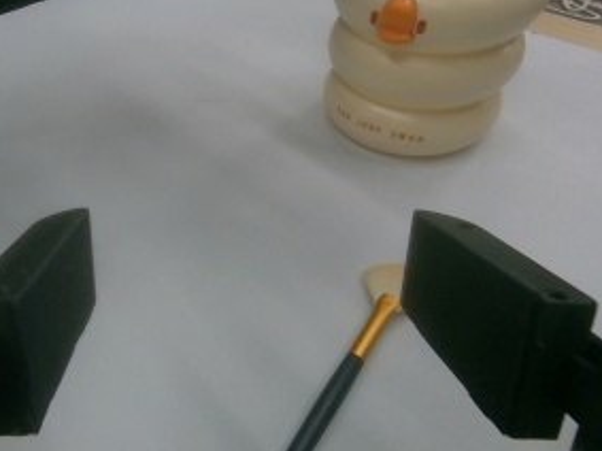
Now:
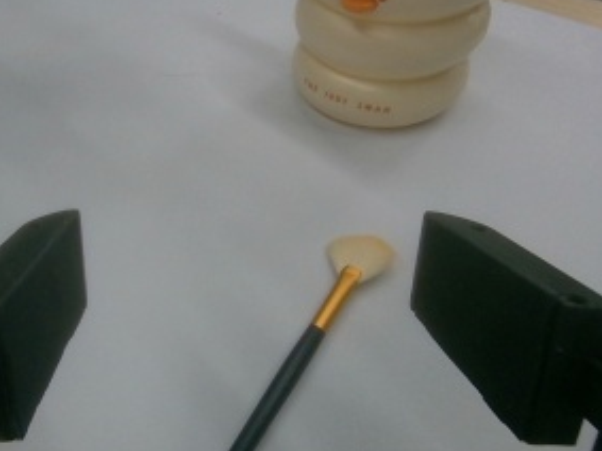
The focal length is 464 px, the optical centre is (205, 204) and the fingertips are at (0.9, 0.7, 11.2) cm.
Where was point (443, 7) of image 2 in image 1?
[479, 40]
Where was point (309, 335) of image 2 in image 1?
[348, 362]
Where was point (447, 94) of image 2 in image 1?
[481, 125]
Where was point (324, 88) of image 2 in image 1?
[357, 116]
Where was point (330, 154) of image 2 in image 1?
[363, 181]
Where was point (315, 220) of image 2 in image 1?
[350, 247]
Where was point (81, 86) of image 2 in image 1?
[114, 109]
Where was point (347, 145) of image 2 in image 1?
[380, 173]
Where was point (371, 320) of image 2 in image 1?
[409, 349]
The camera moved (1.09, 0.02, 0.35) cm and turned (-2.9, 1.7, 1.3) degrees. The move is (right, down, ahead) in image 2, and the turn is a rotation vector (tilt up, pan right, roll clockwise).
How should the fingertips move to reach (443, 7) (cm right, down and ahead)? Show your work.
Same point in image 1: (479, 40)
Lens distortion: small
With the camera's turn undone = (479, 40) rotated by (2.9, -1.7, -1.3) degrees = (462, 10)
Shift in x = 462 - 443 = 19 px
Pixels from centre = 462 - 205 = 257 px
Depth = (focal length * move right - pixels from centre * move ahead) / shift = (464 * 1.09 - 257 * 0.35) / 19 = (505.76 - 89.95) / 19 = 415.81 / 19 = 21.9 cm
Right of the camera = (x - centre x) * depth / focal length = (443 - 205) * 21.9 / 464 = 11.2 cm
Down from the camera = (y - centre y) * depth / focal length = (7 - 204) * 21.9 / 464 = -9.3 cm
From the fingertips = (right, down, depth) - fingertips = (11.2, -9.3, 21.9) - (0.9, 0.7, 11.2) = (10.3, -10.0, 10.7) cm
Would the fingertips close on that exact spot? no
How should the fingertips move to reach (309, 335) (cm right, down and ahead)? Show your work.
Same point in image 1: (348, 362)
Lens distortion: small
With the camera's turn undone = (348, 362) rotated by (2.9, -1.7, -1.3) degrees = (334, 332)
Shift in x = 334 - 309 = 25 px
Pixels from centre = 334 - 205 = 129 px
Depth = (focal length * move right - pixels from centre * move ahead) / shift = (464 * 1.09 - 129 * 0.35) / 25 = (505.76 - 45.15) / 25 = 460.61 / 25 = 18.4 cm
Right of the camera = (x - centre x) * depth / focal length = (309 - 205) * 18.4 / 464 = 4.1 cm
Down from the camera = (y - centre y) * depth / focal length = (335 - 204) * 18.4 / 464 = 5.2 cm
From the fingertips = (right, down, depth) - fingertips = (4.1, 5.2, 18.4) - (0.9, 0.7, 11.2) = (3.2, 4.5, 7.2) cm
Would the fingertips close on that exact spot? no
